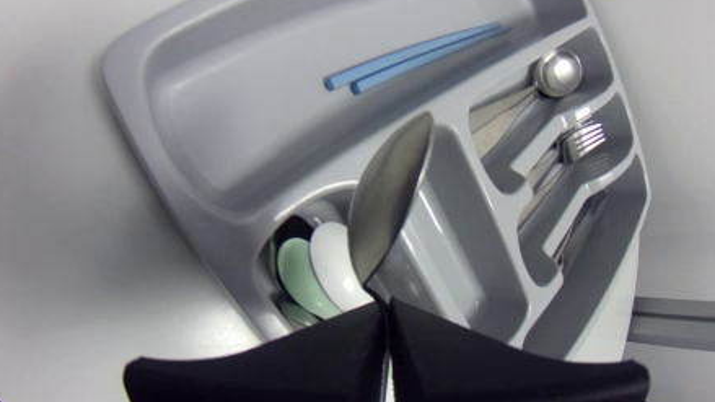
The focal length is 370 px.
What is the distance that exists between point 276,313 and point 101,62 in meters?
0.132

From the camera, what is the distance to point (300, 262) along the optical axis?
0.148m

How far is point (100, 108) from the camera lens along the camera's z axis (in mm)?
127

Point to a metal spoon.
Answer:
[393, 196]

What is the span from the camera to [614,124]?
290mm

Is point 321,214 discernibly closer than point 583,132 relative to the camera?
Yes

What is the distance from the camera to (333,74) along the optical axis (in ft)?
0.601

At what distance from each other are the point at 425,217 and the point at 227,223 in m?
0.110

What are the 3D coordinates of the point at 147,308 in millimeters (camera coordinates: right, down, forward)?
(-90, 44, 134)

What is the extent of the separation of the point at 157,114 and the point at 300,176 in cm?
7.0

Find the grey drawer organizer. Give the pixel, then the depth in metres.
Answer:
(179, 181), 0.118 metres

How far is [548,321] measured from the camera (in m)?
0.245

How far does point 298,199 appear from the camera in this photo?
133mm

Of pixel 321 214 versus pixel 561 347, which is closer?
pixel 321 214

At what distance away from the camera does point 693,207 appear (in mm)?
455

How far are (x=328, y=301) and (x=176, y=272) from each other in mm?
66

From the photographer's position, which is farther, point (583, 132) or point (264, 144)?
point (583, 132)

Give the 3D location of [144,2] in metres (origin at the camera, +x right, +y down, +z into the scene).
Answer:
(-0.103, -0.093, 0.136)

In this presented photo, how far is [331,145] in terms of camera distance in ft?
0.571
